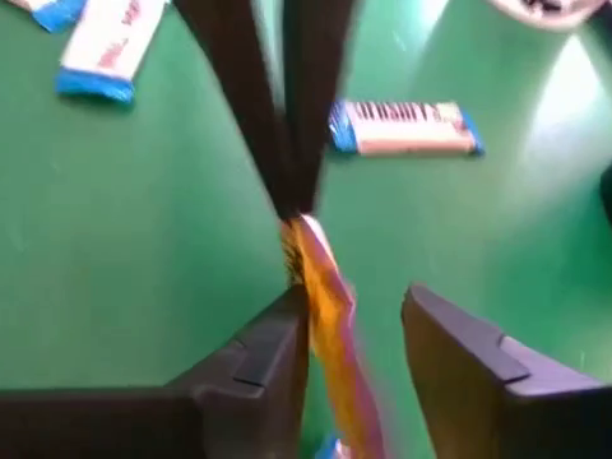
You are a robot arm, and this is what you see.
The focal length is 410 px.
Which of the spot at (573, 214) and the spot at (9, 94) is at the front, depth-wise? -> the spot at (9, 94)
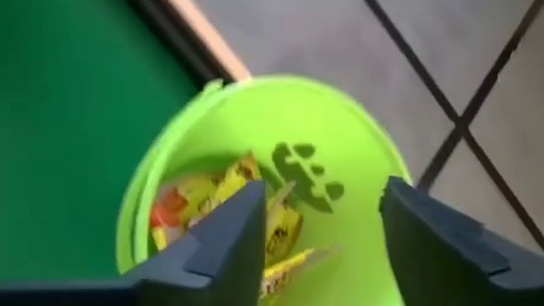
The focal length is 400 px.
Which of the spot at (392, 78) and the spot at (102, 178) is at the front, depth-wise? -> the spot at (102, 178)
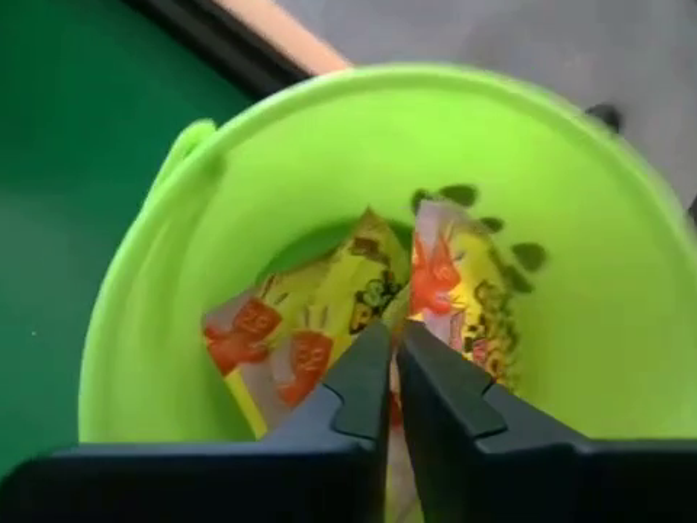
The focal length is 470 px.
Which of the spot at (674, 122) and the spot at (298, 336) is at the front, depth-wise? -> the spot at (298, 336)
